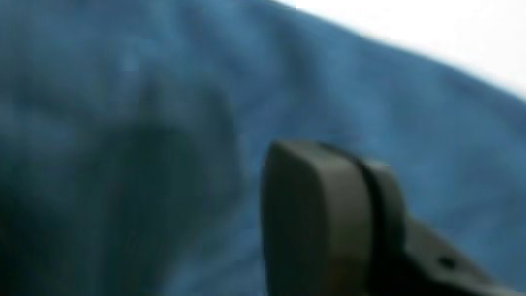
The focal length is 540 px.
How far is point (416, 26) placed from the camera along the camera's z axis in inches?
6.61

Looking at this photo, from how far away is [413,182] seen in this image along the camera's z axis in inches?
5.63

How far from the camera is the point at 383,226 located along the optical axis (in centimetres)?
8.5

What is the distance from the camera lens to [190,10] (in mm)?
130

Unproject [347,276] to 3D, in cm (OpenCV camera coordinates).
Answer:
(1.2, 2.0, 8.4)

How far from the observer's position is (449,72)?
169 millimetres

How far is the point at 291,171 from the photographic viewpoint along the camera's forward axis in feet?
0.32

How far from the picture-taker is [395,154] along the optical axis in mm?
143

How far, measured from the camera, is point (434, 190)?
5.75 inches

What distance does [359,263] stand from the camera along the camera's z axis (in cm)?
8.4
